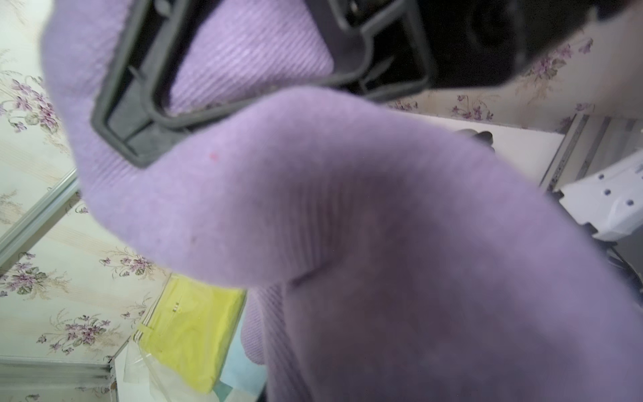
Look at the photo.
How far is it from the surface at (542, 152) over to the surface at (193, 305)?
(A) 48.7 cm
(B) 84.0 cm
B
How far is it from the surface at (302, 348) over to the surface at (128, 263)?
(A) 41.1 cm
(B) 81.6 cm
B
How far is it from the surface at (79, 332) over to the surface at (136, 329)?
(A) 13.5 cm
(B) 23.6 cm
A
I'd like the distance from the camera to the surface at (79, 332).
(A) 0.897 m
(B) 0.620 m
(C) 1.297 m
B
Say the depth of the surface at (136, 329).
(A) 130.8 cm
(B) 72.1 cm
B
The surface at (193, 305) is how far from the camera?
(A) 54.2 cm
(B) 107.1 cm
A
